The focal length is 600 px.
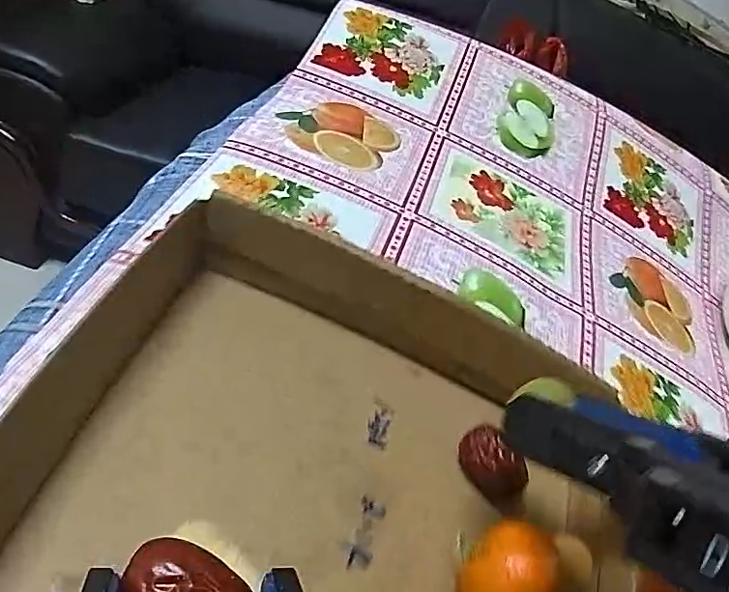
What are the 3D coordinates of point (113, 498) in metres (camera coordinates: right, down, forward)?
(-0.080, 0.064, 0.171)

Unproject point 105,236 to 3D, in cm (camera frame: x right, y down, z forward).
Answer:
(-12.4, -3.3, 27.4)

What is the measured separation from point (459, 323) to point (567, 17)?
4.413 ft

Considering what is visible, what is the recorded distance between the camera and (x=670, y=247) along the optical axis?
17.82 inches

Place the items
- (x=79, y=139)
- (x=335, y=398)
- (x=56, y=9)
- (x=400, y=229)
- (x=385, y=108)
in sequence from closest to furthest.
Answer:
(x=335, y=398) → (x=400, y=229) → (x=385, y=108) → (x=79, y=139) → (x=56, y=9)

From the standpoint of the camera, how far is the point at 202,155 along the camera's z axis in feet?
1.143

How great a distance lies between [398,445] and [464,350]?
0.179 feet

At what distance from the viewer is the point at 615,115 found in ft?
1.649

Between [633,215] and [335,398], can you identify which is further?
[633,215]

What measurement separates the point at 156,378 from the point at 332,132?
0.240m

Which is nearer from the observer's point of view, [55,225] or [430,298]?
[430,298]

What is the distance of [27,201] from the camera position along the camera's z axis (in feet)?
3.817

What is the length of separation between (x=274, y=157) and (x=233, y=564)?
24.9cm

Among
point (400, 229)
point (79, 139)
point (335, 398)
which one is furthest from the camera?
point (79, 139)

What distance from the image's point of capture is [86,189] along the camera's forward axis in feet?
3.621

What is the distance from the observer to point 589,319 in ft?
1.142

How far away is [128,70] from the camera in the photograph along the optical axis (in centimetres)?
114.8

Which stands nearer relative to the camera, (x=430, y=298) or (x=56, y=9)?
(x=430, y=298)

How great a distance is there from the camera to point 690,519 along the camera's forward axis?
0.095m

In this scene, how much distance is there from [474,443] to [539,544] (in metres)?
0.054

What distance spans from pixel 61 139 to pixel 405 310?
1.051 meters

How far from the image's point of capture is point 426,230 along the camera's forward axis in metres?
0.347

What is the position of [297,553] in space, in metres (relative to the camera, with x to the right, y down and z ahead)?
(-0.020, 0.083, 0.180)
